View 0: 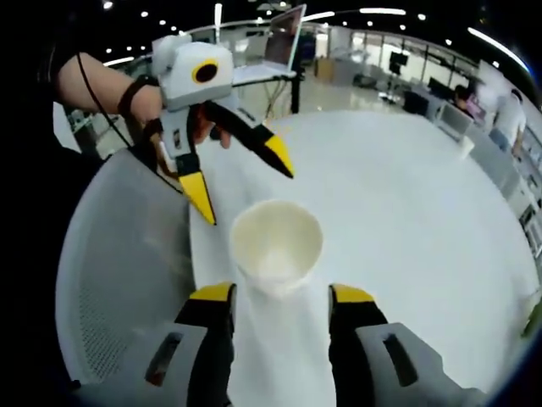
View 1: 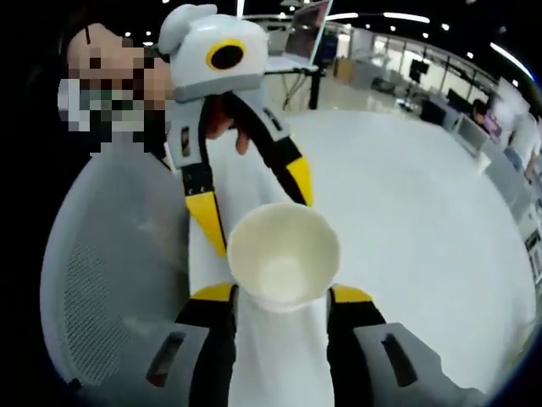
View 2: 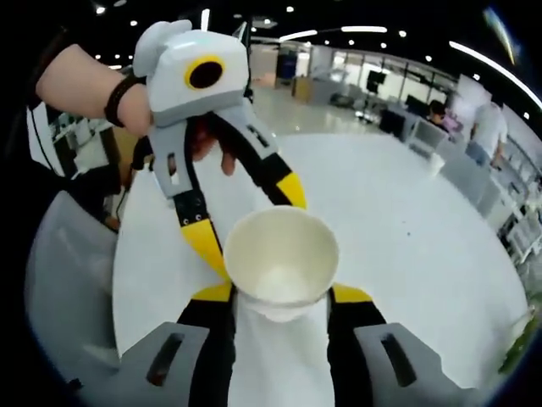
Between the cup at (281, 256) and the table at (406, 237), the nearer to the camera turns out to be the cup.
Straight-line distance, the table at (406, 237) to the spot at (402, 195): 0.165 m.
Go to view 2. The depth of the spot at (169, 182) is 0.110 m.
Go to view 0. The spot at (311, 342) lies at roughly 0.166 m from the camera.
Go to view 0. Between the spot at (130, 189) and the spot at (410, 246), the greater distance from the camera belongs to the spot at (410, 246).
